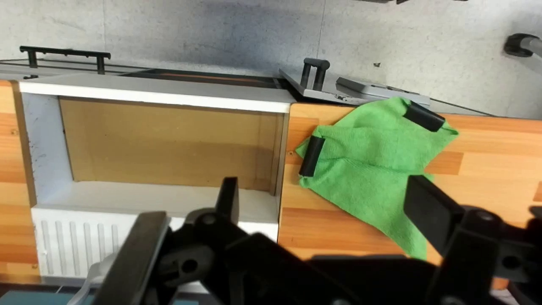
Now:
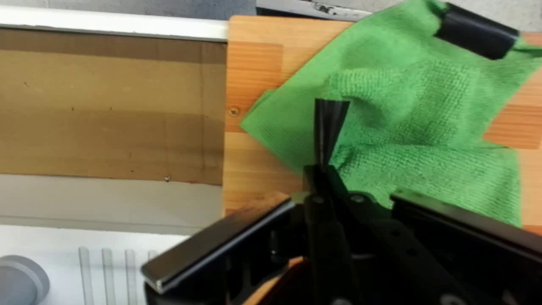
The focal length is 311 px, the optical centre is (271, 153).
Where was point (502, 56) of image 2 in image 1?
[436, 131]
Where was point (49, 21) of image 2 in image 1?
[188, 101]
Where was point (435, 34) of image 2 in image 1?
[403, 115]
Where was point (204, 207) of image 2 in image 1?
[261, 205]
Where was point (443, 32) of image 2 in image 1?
[407, 115]
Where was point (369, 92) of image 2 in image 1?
[365, 146]
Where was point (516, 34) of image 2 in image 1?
[444, 120]
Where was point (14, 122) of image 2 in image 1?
[135, 149]
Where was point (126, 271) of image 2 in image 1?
hidden
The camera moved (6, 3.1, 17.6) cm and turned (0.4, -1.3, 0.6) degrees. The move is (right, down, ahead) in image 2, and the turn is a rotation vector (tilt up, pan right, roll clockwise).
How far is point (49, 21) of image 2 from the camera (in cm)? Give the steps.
In image 1: (188, 101)
Lens distortion: small
Corrected for the turn = (188, 101) rotated by (-0.4, 1.3, -0.6) degrees = (195, 104)
Disparity in x = 195 − 49 = 146 px
Pixels from centre = 195 − 271 = -76 px
Depth = (focal length × move right − pixels from centre × move ahead) ÷ disparity = (311 × 6 − (-76) × 17.6) ÷ 146 = (1866 − (-1337.6)) ÷ 146 = 3203.6 ÷ 146 = 21.9 cm
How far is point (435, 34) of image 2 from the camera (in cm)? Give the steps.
In image 1: (403, 115)
Lens distortion: small
Corrected for the turn = (403, 115) rotated by (-0.4, 1.3, -0.6) degrees = (411, 115)
Disparity in y = 115 − 34 = 81 px
Pixels from centre = 115 − 153 = -38 px
Depth = (focal length × move down − pixels from centre × move ahead) ÷ disparity = (311 × 3.1 − (-38) × 17.6) ÷ 81 = (964.1 − (-668.8)) ÷ 81 = 1632.9 ÷ 81 = 20.2 cm
